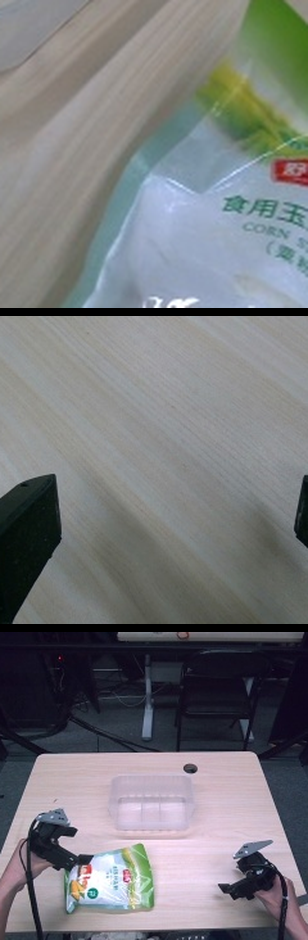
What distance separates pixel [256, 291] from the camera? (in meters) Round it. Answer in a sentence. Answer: The distance from the camera to pixel [256, 291] comes out to 0.16 m.
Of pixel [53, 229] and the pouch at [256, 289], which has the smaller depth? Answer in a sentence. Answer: In the comparison between pixel [53, 229] and the pouch at [256, 289], the closer to the camera is the pouch at [256, 289].
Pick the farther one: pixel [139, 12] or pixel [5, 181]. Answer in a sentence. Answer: Between pixel [139, 12] and pixel [5, 181], the one lying at greater depth is pixel [139, 12].
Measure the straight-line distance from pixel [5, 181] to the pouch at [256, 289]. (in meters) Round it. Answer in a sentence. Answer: A straight line from pixel [5, 181] to the pouch at [256, 289] would be 0.12 m long.
